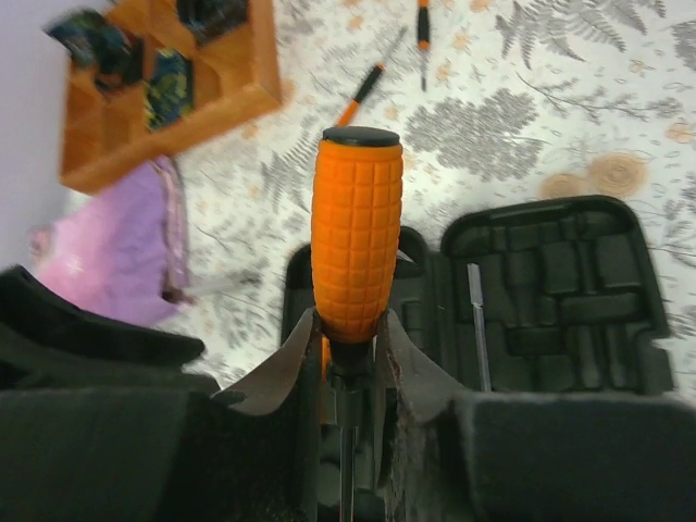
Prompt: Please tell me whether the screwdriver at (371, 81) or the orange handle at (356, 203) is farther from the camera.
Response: The screwdriver is more distant.

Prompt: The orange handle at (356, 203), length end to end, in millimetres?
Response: Maybe 66mm.

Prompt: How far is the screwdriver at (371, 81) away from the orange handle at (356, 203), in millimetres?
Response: About 370mm, straight-line.

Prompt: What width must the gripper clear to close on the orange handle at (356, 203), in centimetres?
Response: Roughly 2.6cm.

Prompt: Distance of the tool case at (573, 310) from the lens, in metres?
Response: 0.311m or so.

